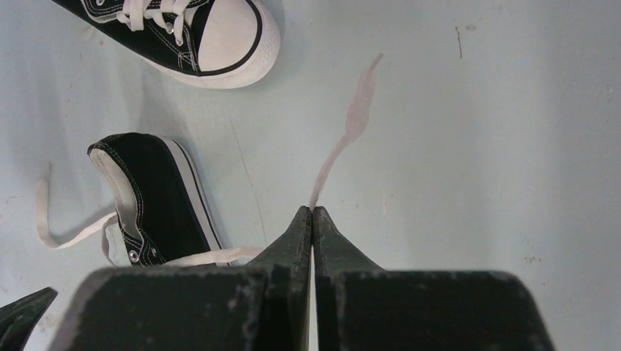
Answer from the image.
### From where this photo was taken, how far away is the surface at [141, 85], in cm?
30.9

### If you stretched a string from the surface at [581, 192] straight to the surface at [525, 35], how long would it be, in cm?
12.9

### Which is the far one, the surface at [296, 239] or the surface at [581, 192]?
surface at [581, 192]

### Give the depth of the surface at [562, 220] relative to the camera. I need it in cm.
24.4

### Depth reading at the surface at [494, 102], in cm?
24.8

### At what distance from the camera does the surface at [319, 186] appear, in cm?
28.0

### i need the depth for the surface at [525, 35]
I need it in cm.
24.0

